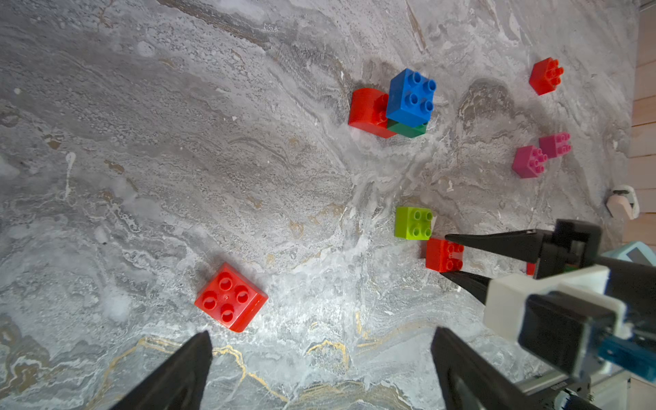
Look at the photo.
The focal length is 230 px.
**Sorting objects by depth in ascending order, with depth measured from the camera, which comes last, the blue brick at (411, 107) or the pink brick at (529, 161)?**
the pink brick

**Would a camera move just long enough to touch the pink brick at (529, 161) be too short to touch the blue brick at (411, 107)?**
no

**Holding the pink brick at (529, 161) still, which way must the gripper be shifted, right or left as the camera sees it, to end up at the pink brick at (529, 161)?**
right

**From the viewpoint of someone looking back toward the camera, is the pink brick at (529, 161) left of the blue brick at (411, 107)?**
yes

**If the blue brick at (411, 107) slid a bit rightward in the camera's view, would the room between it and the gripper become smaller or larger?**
larger

